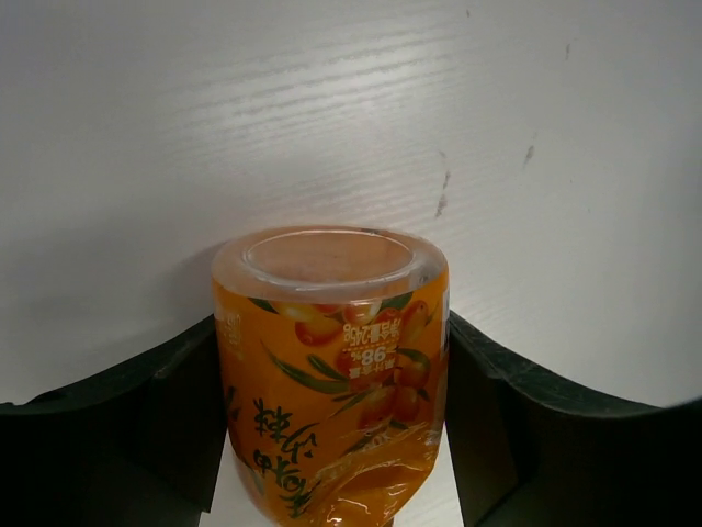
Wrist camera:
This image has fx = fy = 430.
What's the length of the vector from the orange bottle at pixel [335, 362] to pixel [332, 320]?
0.4 inches
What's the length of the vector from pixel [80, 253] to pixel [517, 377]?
5.1 inches
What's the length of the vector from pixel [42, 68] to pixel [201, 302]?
3.2 inches
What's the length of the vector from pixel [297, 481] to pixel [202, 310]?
2.7 inches
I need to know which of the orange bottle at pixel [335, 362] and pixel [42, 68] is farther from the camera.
Pixel [42, 68]
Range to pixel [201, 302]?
5.8 inches
